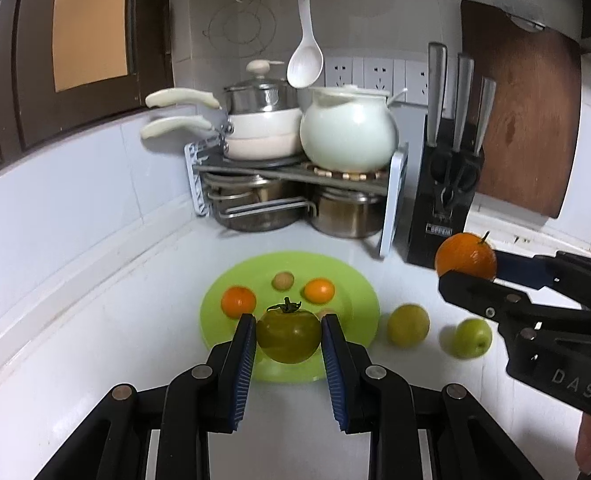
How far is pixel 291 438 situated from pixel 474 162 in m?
0.370

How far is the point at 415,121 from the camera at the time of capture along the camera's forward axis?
1.544ft

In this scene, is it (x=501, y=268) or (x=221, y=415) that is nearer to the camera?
(x=221, y=415)

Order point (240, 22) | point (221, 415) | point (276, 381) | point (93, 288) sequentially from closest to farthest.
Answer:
point (221, 415)
point (276, 381)
point (93, 288)
point (240, 22)

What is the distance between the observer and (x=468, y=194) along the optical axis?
1.032 feet

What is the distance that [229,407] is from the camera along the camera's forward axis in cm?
6.1

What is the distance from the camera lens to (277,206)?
0.454 meters

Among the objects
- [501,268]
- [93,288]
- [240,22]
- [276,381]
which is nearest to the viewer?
[501,268]

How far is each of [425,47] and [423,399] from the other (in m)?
0.563

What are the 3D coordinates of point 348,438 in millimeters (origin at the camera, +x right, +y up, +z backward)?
(49, -179, -196)

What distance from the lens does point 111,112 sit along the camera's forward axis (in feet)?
1.286

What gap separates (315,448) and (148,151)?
521mm

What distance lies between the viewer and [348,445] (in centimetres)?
18.9

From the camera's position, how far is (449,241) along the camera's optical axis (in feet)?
0.465

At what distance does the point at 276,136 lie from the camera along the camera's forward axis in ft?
1.444

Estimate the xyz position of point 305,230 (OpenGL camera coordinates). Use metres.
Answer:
(0.019, 0.019, -0.522)

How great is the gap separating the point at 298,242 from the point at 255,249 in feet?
0.252

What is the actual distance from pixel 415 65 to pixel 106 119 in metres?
0.596

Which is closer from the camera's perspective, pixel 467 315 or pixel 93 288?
pixel 467 315

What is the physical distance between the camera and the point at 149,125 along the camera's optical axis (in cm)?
39.1

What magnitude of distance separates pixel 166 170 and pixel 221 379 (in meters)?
0.513

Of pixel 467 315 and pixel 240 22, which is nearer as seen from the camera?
pixel 467 315

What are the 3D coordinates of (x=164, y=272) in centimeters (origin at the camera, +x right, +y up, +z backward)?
(-21.7, -5.3, -41.3)
